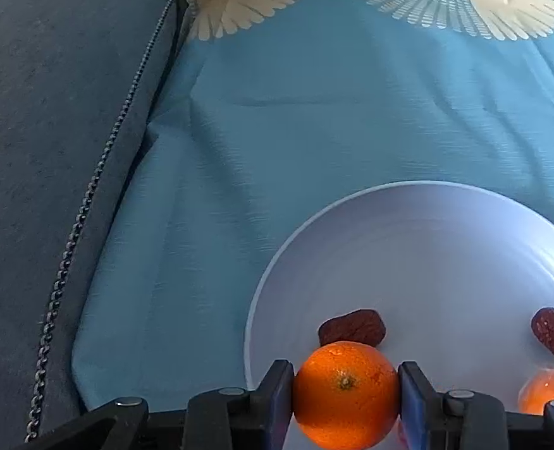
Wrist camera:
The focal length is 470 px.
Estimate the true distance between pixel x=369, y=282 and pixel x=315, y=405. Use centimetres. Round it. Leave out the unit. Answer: 12
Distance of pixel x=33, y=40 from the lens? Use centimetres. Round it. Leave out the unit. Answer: 23
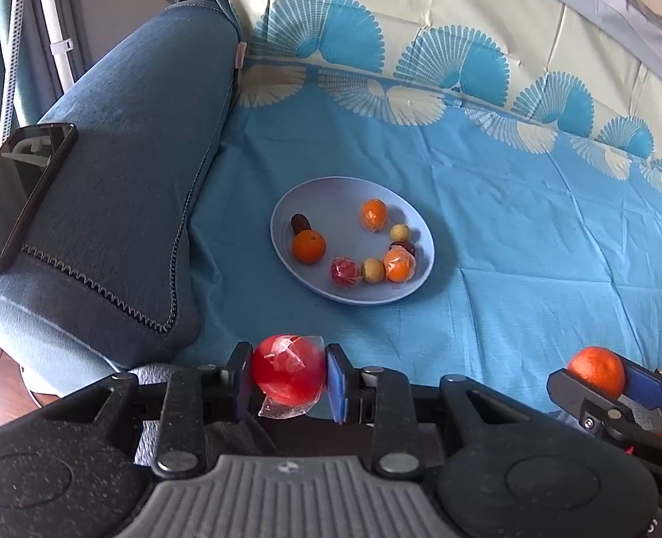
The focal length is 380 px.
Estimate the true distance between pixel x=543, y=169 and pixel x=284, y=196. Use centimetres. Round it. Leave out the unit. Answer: 55
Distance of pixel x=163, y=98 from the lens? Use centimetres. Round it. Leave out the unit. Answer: 37
